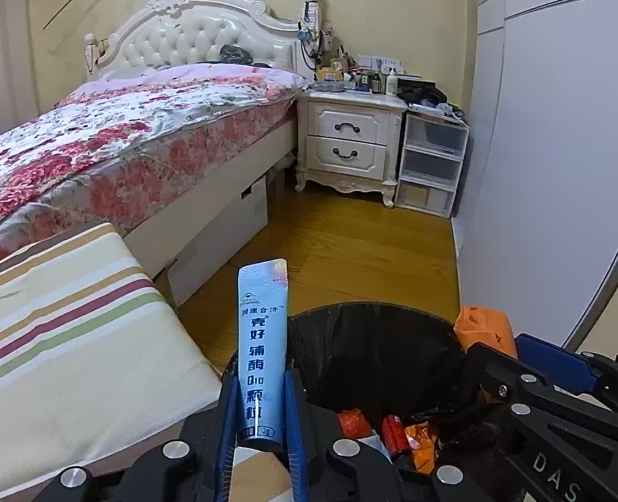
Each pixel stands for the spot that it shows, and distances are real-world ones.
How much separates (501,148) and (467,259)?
17.76 inches

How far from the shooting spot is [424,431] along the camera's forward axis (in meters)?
0.310

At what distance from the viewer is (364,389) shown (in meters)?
0.321

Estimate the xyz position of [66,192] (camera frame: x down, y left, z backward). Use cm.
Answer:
(-13.0, 45.3, -51.9)

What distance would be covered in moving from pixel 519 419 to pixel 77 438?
202 millimetres

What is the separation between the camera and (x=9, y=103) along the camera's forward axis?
1805mm

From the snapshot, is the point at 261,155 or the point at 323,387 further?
the point at 261,155

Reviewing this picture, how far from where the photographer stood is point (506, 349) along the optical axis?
5.77 inches

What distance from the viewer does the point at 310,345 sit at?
1.014 feet

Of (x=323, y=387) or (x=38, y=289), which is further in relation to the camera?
(x=323, y=387)

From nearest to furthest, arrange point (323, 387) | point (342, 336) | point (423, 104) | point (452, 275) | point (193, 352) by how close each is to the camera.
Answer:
point (193, 352)
point (323, 387)
point (342, 336)
point (452, 275)
point (423, 104)

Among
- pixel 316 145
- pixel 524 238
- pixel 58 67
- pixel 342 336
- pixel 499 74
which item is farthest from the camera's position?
pixel 58 67

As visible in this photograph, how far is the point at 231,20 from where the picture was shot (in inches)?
68.30

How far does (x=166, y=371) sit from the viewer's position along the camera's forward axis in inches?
6.84

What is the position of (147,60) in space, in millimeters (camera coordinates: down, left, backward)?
(-1428, 1078, -1955)

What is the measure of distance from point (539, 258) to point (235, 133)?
3.258 ft

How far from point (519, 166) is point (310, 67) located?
142.6cm

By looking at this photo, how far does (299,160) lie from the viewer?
176.3 cm

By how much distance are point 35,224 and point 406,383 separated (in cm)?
62.9

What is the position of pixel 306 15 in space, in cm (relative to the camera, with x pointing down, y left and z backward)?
(-137.9, -4.3, -161.8)

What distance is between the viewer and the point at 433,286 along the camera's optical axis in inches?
49.55

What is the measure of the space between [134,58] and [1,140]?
4.139 feet

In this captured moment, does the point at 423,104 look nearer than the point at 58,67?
Yes
